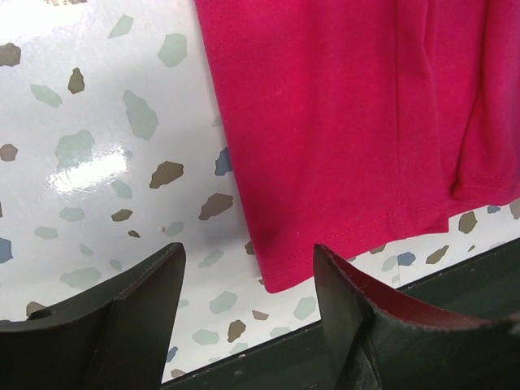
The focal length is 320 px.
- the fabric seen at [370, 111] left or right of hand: right
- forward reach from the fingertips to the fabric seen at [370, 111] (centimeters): 6
